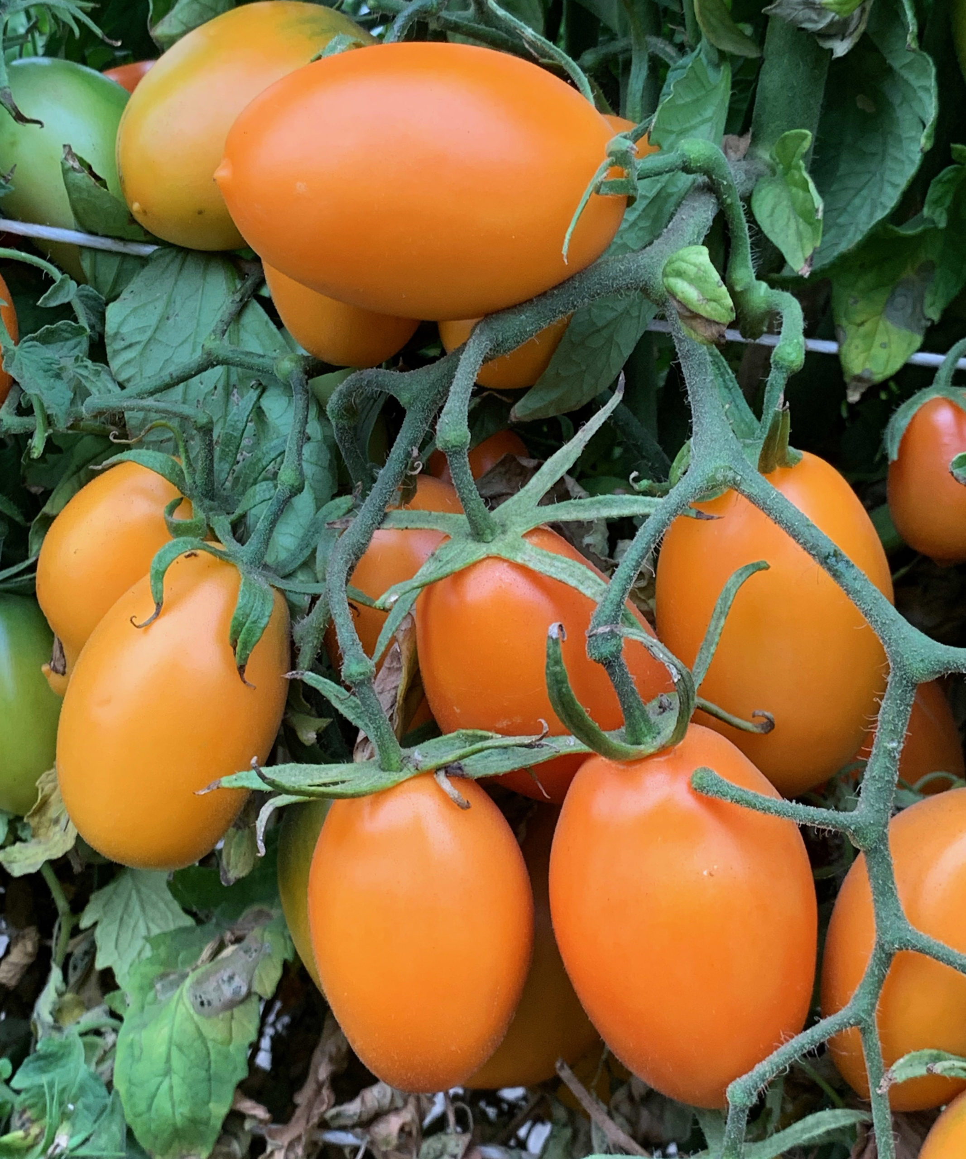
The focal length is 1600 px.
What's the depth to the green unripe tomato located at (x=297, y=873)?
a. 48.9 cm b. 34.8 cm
b
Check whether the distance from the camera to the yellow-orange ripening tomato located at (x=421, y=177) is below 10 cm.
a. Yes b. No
b
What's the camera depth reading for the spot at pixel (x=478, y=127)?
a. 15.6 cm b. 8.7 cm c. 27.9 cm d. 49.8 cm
c
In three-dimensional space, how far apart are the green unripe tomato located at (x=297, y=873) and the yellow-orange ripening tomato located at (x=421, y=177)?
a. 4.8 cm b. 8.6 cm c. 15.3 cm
c
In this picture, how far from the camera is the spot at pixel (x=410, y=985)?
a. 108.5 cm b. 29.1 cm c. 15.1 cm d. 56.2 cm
b
